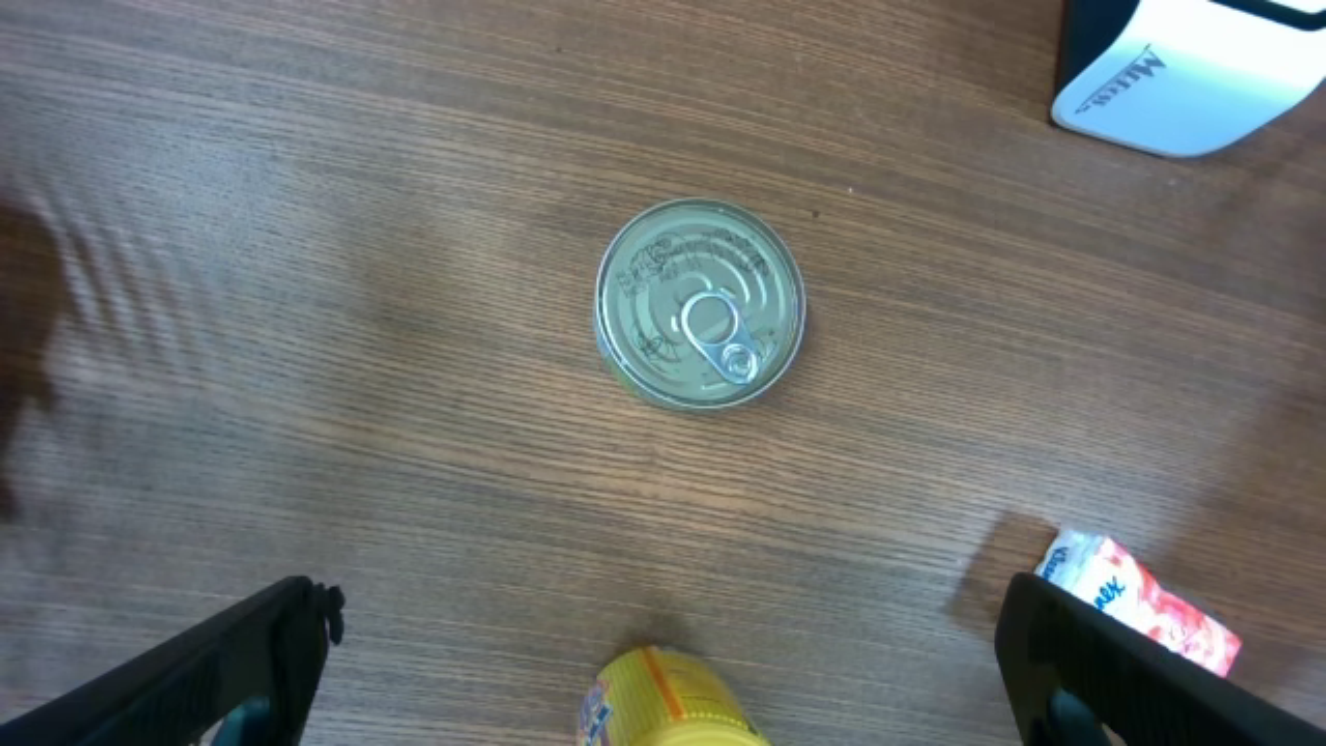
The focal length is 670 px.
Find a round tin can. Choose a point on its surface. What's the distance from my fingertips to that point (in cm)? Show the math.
Where the fingertips would meet: at (657, 612), depth ≈ 9.5 cm
Round tin can: at (701, 289), depth ≈ 23.9 cm
Ahead = object depth - fingertip depth = 23.9 - 9.5 = 14.4 cm
Right of the fingertips ≈ 1.4 cm
Down from the fingertips ≈ -6.4 cm
Distance = √(ahead² + right² + down²) = √(14.4² + 1.4² + (-6.4)²) = 15.8 cm
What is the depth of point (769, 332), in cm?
24.0
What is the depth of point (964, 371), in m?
0.29
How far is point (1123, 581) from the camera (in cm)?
25.3
